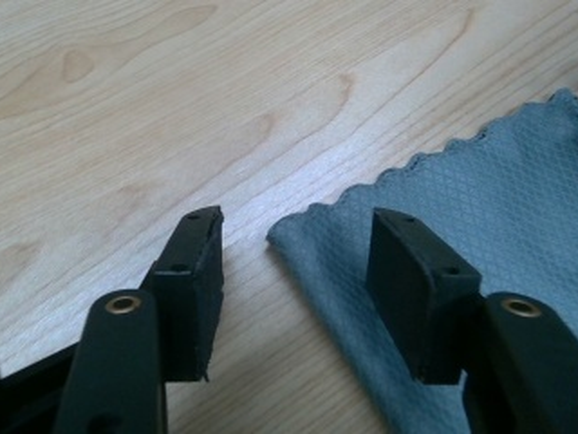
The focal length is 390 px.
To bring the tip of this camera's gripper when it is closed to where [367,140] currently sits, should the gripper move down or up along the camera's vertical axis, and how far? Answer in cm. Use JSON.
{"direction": "up", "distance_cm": 3.3}

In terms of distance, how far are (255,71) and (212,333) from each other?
0.098 meters

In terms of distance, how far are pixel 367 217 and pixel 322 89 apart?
2.34 inches

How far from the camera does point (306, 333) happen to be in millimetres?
105

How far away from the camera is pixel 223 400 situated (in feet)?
0.317

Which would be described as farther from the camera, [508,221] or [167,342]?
[508,221]

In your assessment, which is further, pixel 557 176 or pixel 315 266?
pixel 557 176

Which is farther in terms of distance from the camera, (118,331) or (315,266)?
(315,266)

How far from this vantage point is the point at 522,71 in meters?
0.152

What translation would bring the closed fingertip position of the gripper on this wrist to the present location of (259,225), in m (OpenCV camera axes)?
(-0.010, -0.005, 0.003)

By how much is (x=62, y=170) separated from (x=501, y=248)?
0.422ft

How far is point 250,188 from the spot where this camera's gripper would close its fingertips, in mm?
22

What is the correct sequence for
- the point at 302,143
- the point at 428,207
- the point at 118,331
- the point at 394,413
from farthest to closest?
the point at 302,143 → the point at 428,207 → the point at 394,413 → the point at 118,331

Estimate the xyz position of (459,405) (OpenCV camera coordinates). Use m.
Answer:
(0.036, 0.040, 0.086)

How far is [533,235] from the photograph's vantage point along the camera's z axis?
107mm

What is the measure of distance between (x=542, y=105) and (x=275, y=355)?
0.406ft

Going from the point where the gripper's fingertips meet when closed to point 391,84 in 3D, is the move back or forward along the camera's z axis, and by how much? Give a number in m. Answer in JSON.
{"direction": "forward", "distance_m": 0.030}

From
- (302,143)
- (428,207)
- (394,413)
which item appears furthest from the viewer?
(302,143)

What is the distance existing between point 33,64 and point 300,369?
13.9 cm

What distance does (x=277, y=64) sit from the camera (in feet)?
0.471

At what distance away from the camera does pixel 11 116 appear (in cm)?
12.5

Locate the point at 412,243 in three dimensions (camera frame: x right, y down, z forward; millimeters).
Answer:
(24, 5, 79)

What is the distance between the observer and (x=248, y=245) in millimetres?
114

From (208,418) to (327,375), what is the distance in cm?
3.2

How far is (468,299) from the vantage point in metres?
0.070

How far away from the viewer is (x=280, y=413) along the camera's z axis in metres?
0.097

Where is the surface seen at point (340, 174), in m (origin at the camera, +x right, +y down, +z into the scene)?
(0.016, -0.013, 0.127)
